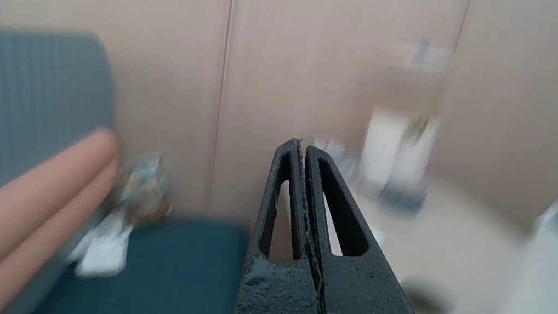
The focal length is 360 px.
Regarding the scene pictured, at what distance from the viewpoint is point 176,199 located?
1.48 m

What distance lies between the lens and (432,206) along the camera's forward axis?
3.769 ft

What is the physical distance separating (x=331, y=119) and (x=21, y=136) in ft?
3.35

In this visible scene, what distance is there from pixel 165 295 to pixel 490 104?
4.610 feet

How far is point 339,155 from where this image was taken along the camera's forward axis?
1.25 m

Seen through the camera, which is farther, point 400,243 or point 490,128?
point 490,128

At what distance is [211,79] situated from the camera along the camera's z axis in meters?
1.32

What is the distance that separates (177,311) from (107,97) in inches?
28.83

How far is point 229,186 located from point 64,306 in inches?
28.74

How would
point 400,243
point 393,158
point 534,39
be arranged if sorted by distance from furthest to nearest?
1. point 534,39
2. point 393,158
3. point 400,243

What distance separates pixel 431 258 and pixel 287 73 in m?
0.81

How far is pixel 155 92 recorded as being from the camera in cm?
130.7

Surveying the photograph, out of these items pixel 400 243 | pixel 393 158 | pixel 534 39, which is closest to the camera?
pixel 400 243

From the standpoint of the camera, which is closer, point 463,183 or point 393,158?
point 393,158

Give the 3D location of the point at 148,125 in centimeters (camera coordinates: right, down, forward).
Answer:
(-49.5, -12.2, 135.1)

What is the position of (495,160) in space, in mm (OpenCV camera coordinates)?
(938, 17, 1583)

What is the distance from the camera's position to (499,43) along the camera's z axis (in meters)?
1.37

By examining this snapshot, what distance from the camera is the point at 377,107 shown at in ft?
4.68

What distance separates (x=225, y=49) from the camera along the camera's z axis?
50.56 inches

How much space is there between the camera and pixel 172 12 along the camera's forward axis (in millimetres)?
1218

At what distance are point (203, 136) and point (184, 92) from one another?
0.593 feet

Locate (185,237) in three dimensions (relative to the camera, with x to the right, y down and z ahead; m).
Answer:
(-0.349, 0.299, 1.321)

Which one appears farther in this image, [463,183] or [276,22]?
[463,183]
